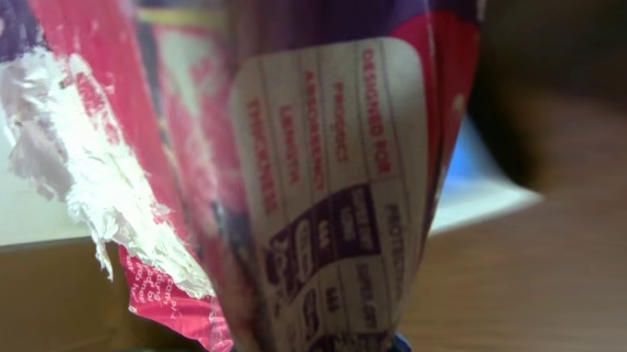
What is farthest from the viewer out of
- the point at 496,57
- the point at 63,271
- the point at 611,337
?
the point at 63,271

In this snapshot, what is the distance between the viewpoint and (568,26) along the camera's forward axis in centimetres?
16.3

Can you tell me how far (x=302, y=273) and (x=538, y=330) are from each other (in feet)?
0.55

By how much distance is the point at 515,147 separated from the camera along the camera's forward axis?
179 mm

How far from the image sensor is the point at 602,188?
0.507 feet

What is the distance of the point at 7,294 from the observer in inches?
23.17

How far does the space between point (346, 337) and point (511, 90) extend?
0.17 meters

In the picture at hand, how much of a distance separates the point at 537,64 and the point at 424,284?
0.433 feet

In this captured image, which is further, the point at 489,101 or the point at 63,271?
the point at 63,271

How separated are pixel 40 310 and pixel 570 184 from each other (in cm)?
78.6

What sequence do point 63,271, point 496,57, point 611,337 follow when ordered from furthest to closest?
point 63,271 > point 496,57 > point 611,337

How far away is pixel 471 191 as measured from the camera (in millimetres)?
189

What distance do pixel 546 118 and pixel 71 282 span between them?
772mm

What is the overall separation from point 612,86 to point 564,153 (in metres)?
0.03

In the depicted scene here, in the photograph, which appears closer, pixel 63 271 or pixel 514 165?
pixel 514 165

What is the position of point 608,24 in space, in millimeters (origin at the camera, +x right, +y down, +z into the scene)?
(124, -63, 153)

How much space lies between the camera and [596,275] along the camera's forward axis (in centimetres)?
15.6

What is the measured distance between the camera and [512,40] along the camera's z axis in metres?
0.18

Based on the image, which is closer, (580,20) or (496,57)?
(580,20)

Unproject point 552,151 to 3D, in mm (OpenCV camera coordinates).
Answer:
(111, -11, 168)

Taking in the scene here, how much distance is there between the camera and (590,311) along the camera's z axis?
0.519 ft

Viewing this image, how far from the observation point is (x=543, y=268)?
170mm

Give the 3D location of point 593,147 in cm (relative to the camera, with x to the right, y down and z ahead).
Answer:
(12.1, -1.2, 15.7)
